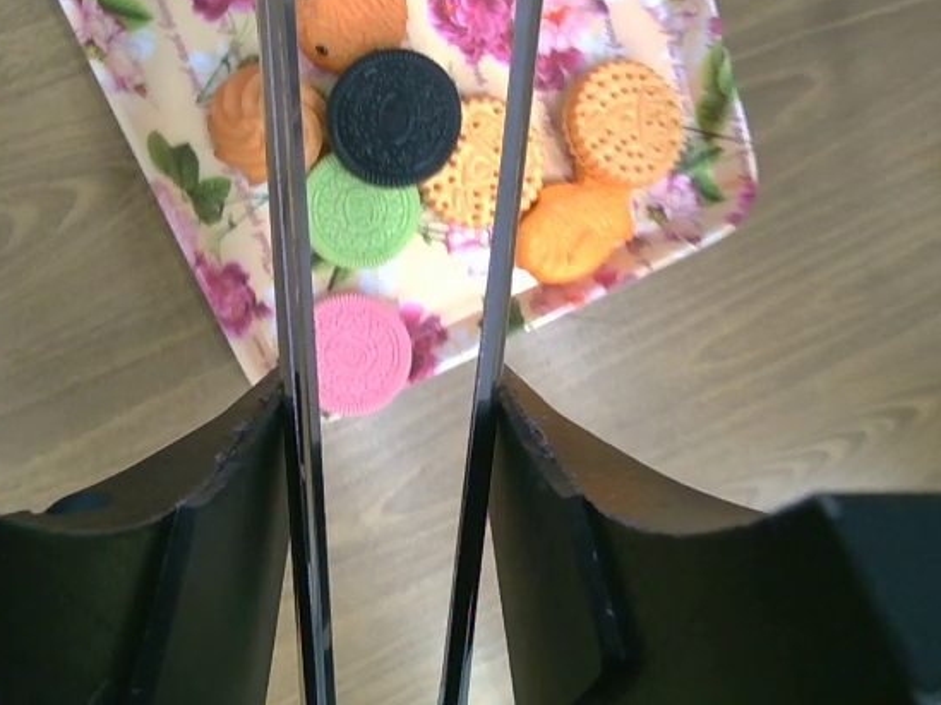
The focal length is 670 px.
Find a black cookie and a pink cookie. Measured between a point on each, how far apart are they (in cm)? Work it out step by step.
Black cookie: pixel (395, 105), depth ≈ 22.3 cm
Pink cookie: pixel (364, 343), depth ≈ 24.5 cm
Offset in the image plane ≈ 8.2 cm
Depth offset = 24.5 - 22.3 = 2.2 cm
Total distance = sqrt(offset in the image plane^2 + depth offset^2) = sqrt(8.2^2 + 2.2^2) = 8.5 cm
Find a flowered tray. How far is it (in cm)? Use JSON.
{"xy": [161, 36], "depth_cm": 22.6}
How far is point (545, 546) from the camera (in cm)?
8.6
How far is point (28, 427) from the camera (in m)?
0.244
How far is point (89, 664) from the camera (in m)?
0.055
